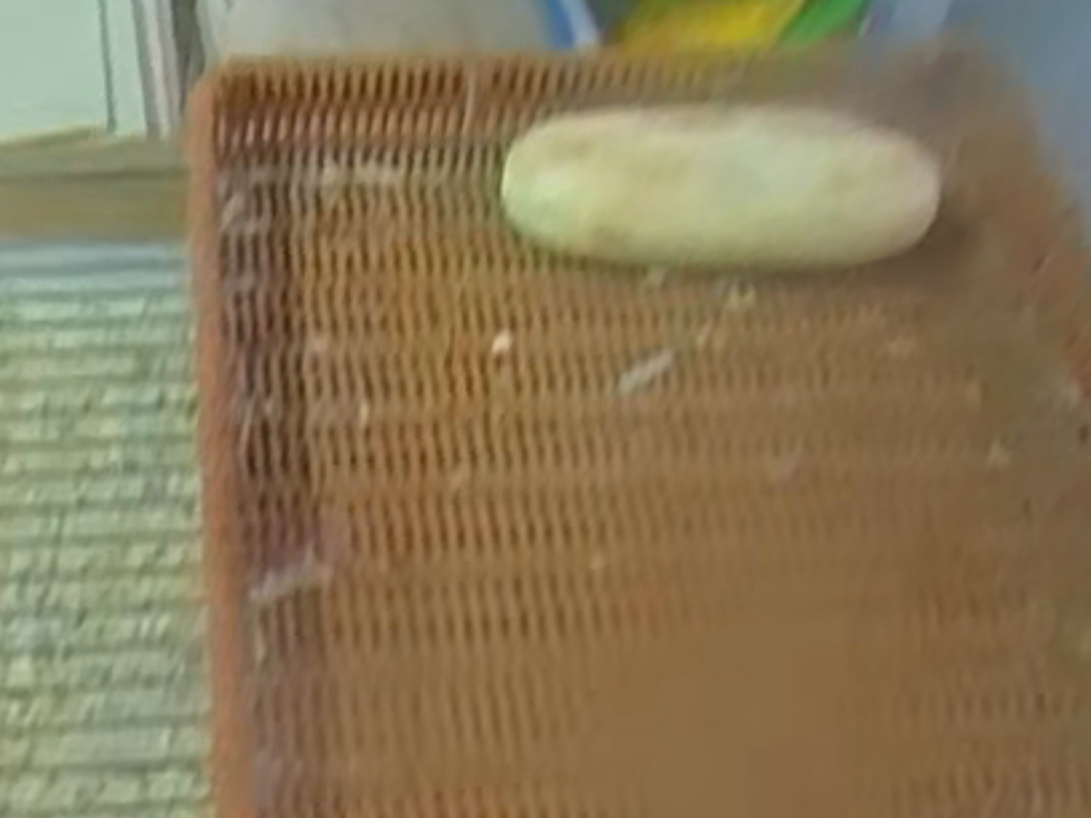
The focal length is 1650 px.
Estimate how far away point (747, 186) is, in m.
0.56
